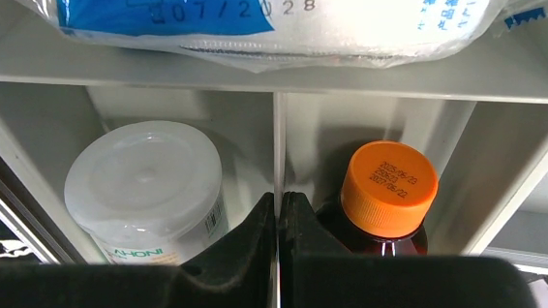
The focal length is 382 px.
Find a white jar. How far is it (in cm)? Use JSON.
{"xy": [146, 193], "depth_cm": 11.2}
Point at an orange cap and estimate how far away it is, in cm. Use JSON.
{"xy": [387, 189], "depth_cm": 11.7}
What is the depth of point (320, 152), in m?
0.156
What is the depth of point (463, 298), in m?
0.032
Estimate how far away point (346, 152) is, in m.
0.156
